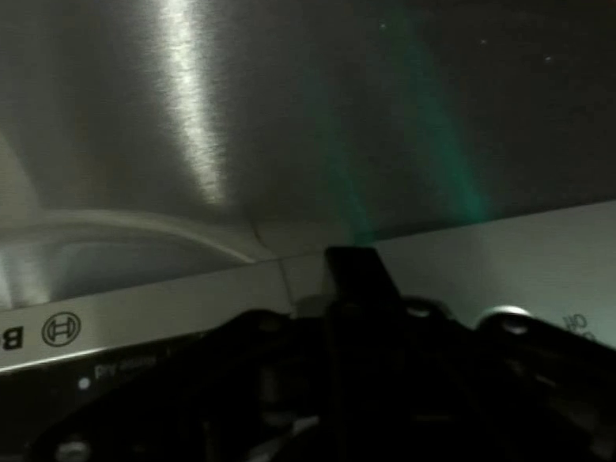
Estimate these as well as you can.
lens-to-point at (130, 84) distance: 11 inches
camera-to-point at (61, 75) distance: 11 inches
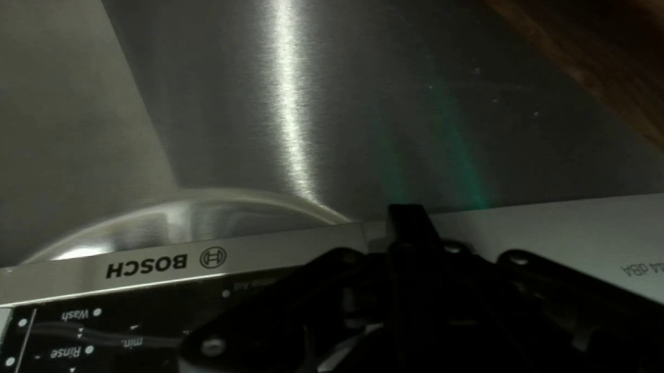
lens-to-point at (128, 112) distance: 12 inches
camera-to-point at (634, 23) distance: 17 inches
